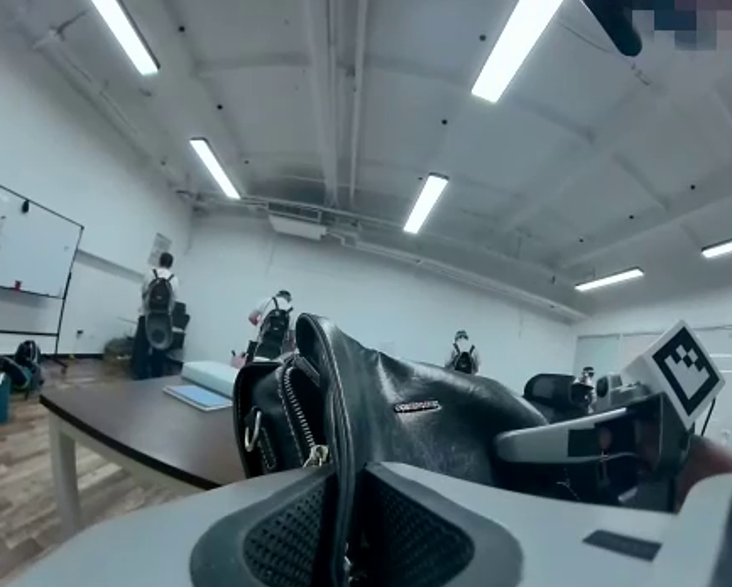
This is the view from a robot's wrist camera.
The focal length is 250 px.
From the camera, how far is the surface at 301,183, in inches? About 165.4 in.
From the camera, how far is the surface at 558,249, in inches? About 175.8 in.
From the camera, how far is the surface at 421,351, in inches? About 183.3 in.
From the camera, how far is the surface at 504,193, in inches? About 145.2 in.
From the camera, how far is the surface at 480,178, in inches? About 139.0 in.
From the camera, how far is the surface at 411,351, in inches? About 182.5 in.
